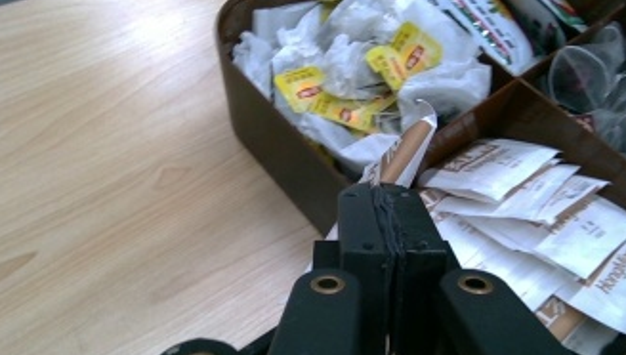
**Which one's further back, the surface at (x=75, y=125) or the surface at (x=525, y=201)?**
The surface at (x=75, y=125) is further away.

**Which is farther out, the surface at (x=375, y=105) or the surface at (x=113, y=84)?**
Probably the surface at (x=113, y=84).

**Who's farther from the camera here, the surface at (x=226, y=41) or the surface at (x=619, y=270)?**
The surface at (x=226, y=41) sits farther back.

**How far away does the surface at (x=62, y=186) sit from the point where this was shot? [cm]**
The depth is 23.0 cm.

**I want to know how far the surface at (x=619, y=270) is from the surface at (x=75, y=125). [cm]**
Just about 29.9 cm.

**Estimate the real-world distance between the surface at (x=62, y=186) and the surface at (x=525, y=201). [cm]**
Around 23.8 cm.

